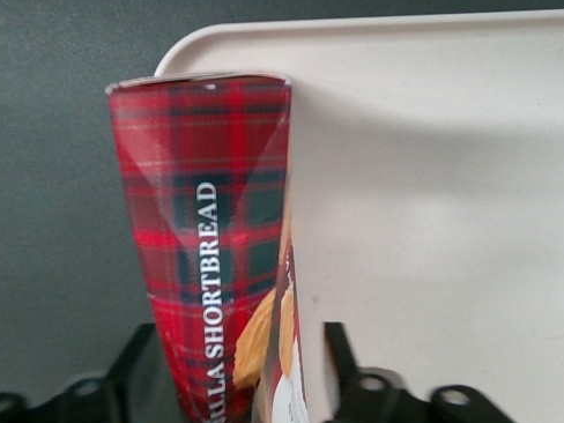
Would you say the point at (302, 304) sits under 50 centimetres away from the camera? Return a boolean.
true
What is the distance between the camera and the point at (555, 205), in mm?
217 millimetres
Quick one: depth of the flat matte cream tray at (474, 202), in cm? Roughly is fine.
21 centimetres
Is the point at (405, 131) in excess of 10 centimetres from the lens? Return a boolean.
true
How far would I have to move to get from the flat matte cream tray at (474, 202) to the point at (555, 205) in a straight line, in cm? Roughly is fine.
4 centimetres
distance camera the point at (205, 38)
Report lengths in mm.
187 millimetres
